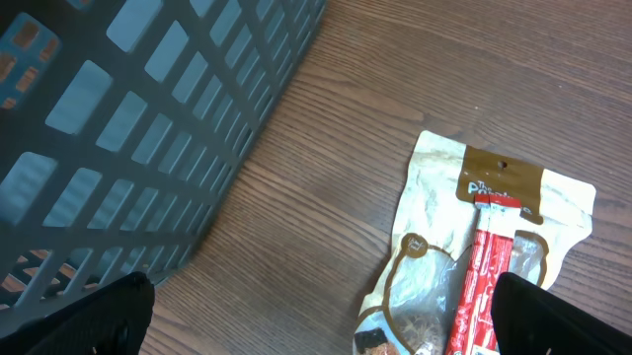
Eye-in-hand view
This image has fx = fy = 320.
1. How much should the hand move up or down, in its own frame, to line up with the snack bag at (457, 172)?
down by 5.0 cm
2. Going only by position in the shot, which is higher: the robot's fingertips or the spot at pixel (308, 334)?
the robot's fingertips
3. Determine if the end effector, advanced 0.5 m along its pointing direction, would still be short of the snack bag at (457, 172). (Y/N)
N
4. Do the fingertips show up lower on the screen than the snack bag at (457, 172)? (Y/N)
Y
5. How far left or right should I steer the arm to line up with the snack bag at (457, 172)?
right by 12.8 cm
